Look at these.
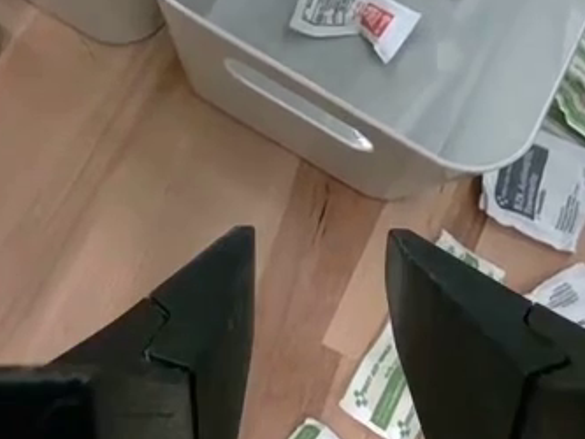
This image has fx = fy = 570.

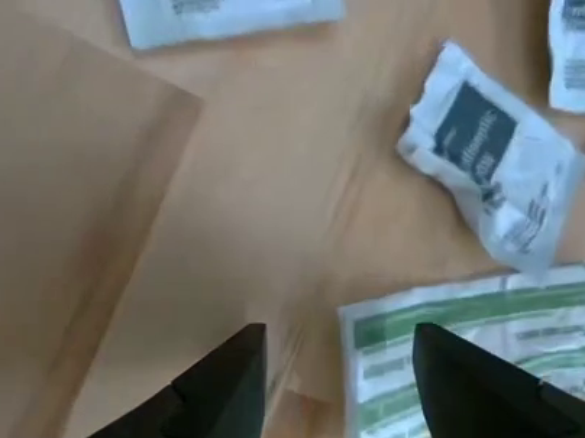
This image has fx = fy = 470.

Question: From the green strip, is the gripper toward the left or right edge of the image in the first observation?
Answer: Left.

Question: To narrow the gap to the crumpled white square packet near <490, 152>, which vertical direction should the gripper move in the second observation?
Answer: Up.

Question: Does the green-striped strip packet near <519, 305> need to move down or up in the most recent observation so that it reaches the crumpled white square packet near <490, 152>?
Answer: Up.

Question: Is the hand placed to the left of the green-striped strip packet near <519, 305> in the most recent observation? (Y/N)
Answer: Y.

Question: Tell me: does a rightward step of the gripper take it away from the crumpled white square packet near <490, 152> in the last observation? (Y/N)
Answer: N.

